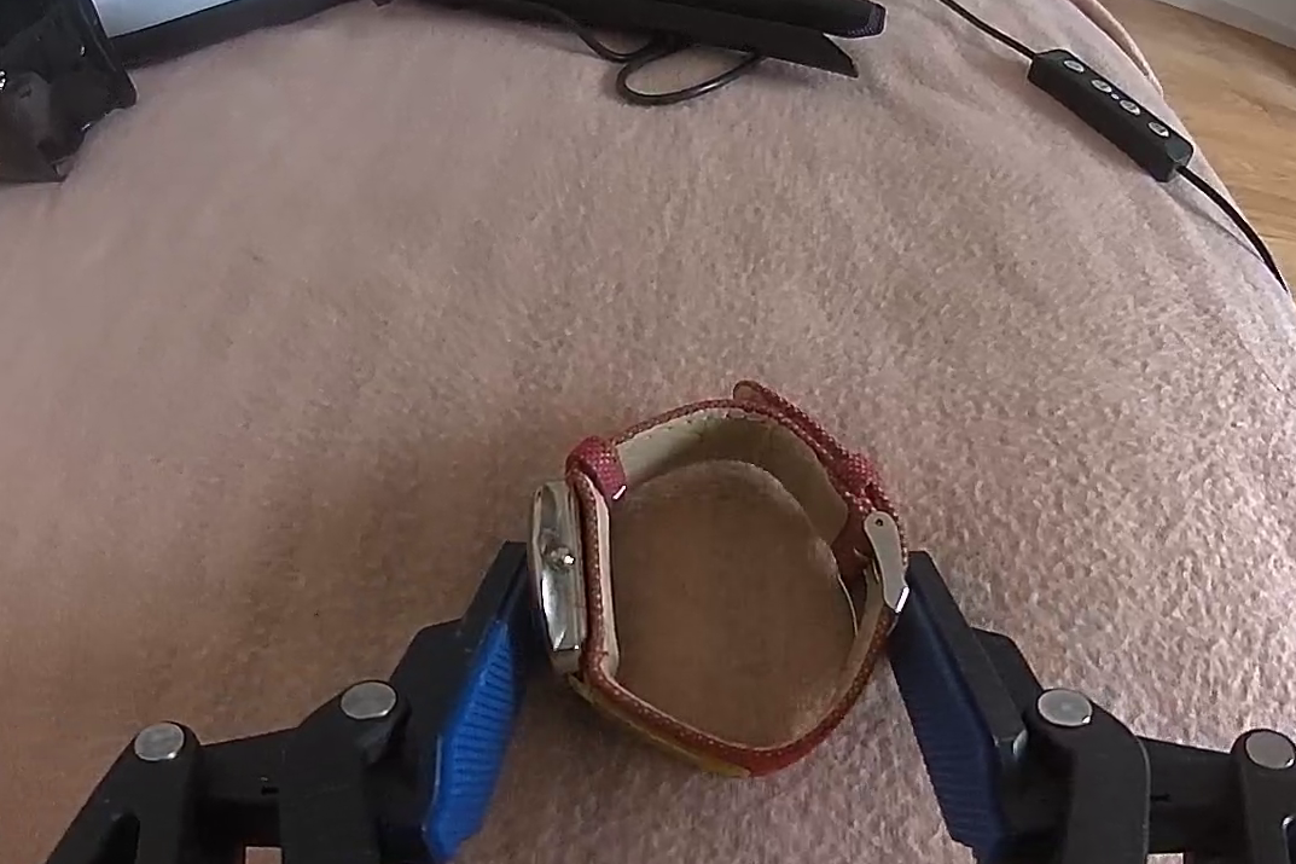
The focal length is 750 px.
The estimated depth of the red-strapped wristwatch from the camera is 123 mm.
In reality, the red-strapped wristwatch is 55 mm wide.
